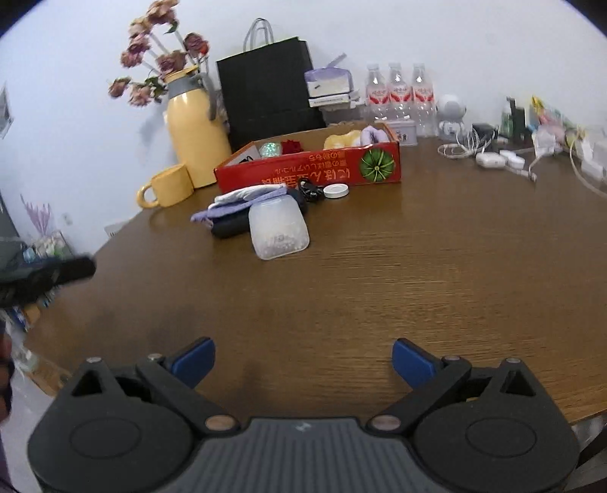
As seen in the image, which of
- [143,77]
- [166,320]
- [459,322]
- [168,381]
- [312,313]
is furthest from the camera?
[143,77]

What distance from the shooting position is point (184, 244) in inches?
16.64

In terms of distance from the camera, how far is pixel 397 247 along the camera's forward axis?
0.30 meters

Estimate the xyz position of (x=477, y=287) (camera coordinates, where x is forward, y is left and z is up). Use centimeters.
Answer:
(23.0, -16.1, -1.4)

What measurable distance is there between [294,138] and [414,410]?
686 millimetres

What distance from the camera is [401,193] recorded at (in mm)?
406

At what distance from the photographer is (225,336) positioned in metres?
0.25

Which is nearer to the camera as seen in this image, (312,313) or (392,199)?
(312,313)

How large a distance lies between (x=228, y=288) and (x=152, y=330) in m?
0.10

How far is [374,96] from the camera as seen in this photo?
634 millimetres

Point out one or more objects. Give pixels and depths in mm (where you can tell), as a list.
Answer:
- yellow mug [167,186]: 579 mm
- red cardboard box [314,169]: 450 mm
- clear plastic container [279,226]
- yellow jug [195,133]: 574 mm
- white round lid [335,190]: 433 mm
- purple cloth [239,207]: 378 mm

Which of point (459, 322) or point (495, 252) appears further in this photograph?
point (495, 252)

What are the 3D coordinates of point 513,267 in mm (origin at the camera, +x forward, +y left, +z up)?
(236, -216, 5)

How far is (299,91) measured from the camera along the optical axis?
2.005 ft

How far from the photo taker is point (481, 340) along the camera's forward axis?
187 millimetres

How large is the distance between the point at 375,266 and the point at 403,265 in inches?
1.15

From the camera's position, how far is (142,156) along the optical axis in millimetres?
934

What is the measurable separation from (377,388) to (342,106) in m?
0.64
